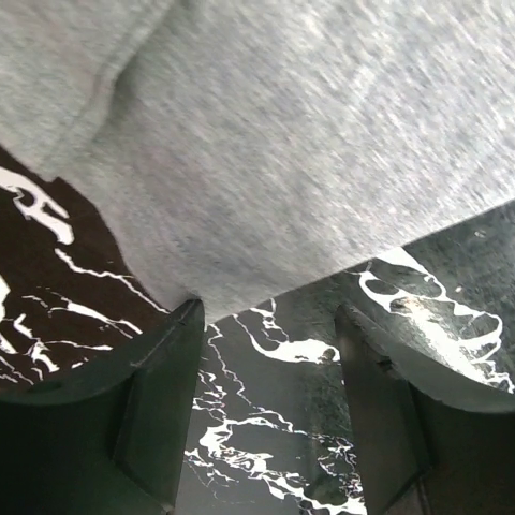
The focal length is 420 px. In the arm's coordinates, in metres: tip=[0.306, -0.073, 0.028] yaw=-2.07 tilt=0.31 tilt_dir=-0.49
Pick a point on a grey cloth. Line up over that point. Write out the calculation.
Grey cloth: at (258, 145)
Spot straight below the gripper: (270, 284)
Gap right in the picture ≈ -0.005 m
Gap up in the picture ≈ 0.057 m
Picture right, in the arm's axes = (cos(yaw), sin(yaw)) = (cos(-2.07), sin(-2.07)) = (-0.479, -0.878)
Picture up, in the arm's axes = (-sin(yaw), cos(yaw)) = (0.878, -0.479)
Move = gap right × picture right + gap up × picture up = -0.005 × (-0.479, -0.878) + 0.057 × (0.878, -0.479) = (0.052, -0.023) m
Target = tip + move = (0.306, -0.073) + (0.052, -0.023) = (0.358, -0.096) m
Distance to move = √(0.052² + (-0.023)²) = 0.057 m
Lined up to begin with (within 0.02 m)? 0.057 ≥ 0.02, so no
